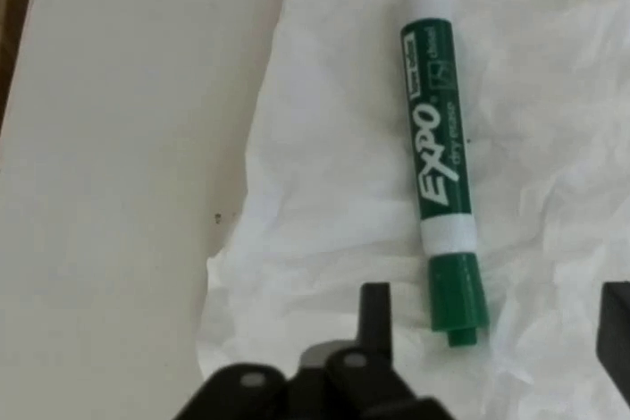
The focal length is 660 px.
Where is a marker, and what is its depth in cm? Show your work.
Position in the image: (440, 123)
Edge pixels: (414, 164), (465, 158)
Size in the image = √((465 − 414)² + (164 − 158)²) = 51 px
Actual size ≈ 1.6 cm
Distance from the camera = focal length × actual size / size in the image = 660 × 1.6 / 51 = 20.7 cm
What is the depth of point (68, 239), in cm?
22.1
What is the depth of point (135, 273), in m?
0.218
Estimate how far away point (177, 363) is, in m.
0.213
